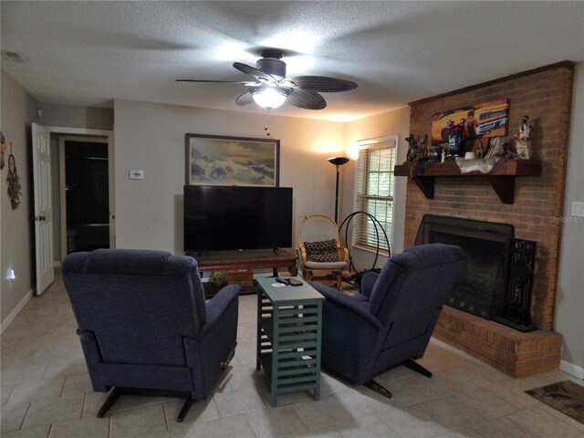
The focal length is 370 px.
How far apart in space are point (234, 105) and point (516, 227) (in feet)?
11.0

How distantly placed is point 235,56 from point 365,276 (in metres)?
1.96

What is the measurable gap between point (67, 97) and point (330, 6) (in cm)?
370

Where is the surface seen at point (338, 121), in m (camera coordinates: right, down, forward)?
(0.70, -1.45, 5.57)

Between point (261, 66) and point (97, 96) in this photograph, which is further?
point (97, 96)

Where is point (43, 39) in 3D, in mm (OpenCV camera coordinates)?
(-1738, -1254, 2607)

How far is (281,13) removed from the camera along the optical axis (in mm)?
2125

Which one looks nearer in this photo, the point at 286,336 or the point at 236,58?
the point at 286,336

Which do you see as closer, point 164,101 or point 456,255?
point 456,255

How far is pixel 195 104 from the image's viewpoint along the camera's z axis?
15.2ft

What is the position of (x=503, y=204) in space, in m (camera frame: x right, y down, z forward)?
(1.88, -0.13, 3.31)

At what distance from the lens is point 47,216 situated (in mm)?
4719

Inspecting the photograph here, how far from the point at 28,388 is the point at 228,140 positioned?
3.42 m

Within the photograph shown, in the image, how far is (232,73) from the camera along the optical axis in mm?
3307

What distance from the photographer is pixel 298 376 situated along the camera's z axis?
2.45 meters

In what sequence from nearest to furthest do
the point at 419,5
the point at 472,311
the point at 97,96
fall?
the point at 419,5, the point at 472,311, the point at 97,96

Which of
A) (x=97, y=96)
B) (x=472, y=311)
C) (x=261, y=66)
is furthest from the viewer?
(x=97, y=96)

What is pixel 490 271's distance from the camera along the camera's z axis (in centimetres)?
344

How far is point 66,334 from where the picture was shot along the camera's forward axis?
133 inches

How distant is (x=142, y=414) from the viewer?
222cm

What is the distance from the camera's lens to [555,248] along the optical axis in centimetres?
291

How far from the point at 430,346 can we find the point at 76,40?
3.71 meters

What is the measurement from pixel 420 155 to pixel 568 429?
107 inches
